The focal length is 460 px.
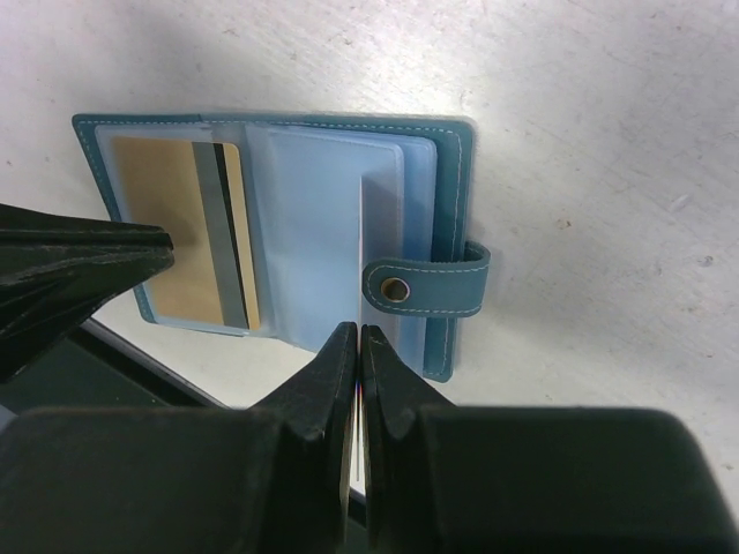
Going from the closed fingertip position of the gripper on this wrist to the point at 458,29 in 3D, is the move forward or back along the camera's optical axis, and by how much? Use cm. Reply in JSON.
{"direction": "back", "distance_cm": 1.8}

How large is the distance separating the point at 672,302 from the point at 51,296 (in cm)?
20.6

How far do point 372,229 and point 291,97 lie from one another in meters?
0.054

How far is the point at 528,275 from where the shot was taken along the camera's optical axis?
161 millimetres

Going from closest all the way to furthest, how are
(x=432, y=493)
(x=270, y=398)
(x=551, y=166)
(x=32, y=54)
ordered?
(x=432, y=493), (x=270, y=398), (x=551, y=166), (x=32, y=54)

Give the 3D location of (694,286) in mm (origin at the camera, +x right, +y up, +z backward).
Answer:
(104, -4, -143)

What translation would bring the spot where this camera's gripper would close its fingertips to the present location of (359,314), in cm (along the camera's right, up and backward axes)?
(0.0, 0.3, -3.1)

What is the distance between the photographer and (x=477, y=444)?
1.25 inches

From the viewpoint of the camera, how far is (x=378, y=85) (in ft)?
0.483

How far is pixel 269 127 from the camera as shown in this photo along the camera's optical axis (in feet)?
0.535

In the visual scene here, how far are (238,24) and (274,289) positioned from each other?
102 millimetres

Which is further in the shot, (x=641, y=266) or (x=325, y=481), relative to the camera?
(x=641, y=266)

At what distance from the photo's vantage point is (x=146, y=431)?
3.2 centimetres

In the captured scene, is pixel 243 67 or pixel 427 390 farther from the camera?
pixel 243 67

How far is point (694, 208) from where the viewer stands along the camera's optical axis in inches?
5.21

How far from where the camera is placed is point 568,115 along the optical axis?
0.132 m

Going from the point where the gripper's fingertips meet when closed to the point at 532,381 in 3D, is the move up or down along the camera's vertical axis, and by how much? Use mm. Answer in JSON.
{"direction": "down", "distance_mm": 24}

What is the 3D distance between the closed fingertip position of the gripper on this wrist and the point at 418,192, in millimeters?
51

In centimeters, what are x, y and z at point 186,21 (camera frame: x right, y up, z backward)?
(-6.4, 9.0, -15.9)

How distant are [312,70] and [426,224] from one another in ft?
0.211

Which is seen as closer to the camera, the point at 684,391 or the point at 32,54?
the point at 684,391

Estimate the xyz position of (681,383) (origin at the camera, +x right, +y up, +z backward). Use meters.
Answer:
(0.112, -0.039, -0.160)

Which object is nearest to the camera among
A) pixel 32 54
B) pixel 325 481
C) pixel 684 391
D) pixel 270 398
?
pixel 325 481

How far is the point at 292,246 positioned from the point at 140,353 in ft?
0.497

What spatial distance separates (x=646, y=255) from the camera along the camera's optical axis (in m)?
0.144

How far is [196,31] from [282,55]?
34 mm

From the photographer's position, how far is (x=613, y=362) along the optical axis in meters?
0.165
